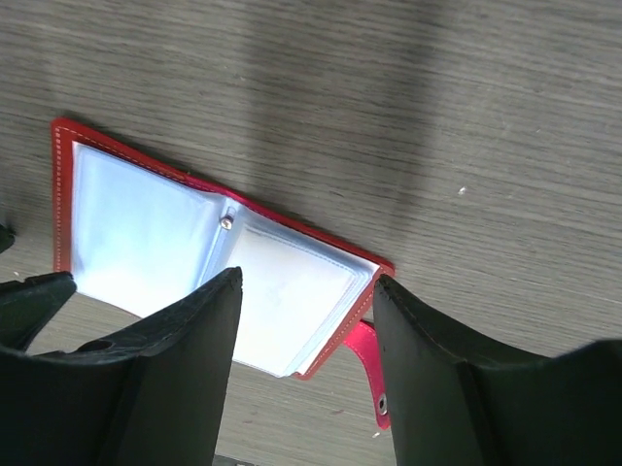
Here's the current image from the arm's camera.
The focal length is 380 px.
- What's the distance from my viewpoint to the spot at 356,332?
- 20.1 centimetres, roughly.
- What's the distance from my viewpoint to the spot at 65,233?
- 19.2 centimetres, roughly.
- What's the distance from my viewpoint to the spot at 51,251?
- 20.7 centimetres, roughly.
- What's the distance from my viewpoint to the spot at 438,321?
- 9.3 centimetres, roughly.
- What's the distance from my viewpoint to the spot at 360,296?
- 18.1 centimetres, roughly.
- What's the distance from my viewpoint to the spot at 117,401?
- 5.5 centimetres, roughly.
